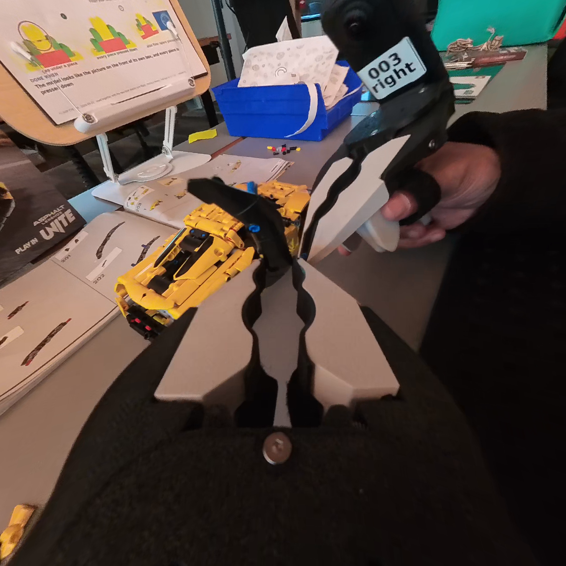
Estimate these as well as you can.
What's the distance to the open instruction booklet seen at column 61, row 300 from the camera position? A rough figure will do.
Roughly 11 in.
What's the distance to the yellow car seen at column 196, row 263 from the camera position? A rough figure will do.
Roughly 8 in.
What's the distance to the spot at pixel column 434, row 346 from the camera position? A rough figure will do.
Roughly 7 in.
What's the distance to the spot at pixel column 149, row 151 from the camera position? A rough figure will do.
Roughly 87 in.
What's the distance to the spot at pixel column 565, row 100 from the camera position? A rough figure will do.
Roughly 31 in.
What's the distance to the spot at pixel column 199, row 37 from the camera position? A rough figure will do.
Roughly 147 in.
